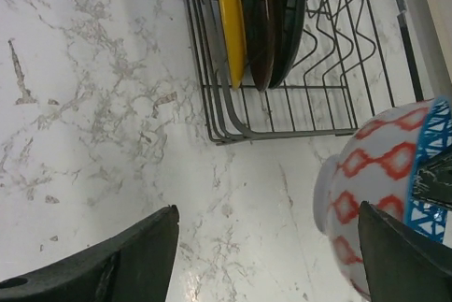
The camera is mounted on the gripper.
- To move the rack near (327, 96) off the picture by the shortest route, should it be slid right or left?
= right
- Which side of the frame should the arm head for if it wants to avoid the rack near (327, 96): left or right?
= left
